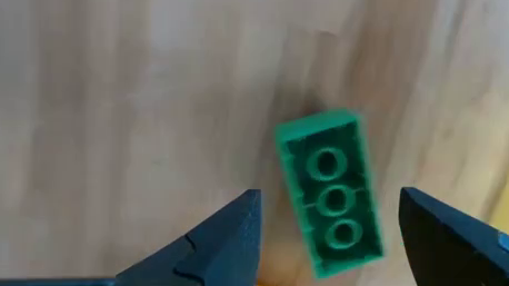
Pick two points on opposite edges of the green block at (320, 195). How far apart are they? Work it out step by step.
Real span ≈ 3.3 cm
Opposite edges: (291, 202), (370, 184)
Span in pixels = √((370 − 291)² + (202 − 184)²) = 81 px
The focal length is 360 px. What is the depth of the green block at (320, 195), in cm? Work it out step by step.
Depth = focal length × real span ÷ span in pixels = 360 × 3.3 ÷ 81 = 14.7 cm
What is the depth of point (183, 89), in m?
0.14
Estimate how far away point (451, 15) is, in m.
0.16
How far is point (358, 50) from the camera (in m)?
0.15
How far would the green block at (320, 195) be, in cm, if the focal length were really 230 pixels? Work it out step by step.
Depth = focal length × real span ÷ span in pixels = 230 × 3.3 ÷ 81 = 9.4 cm
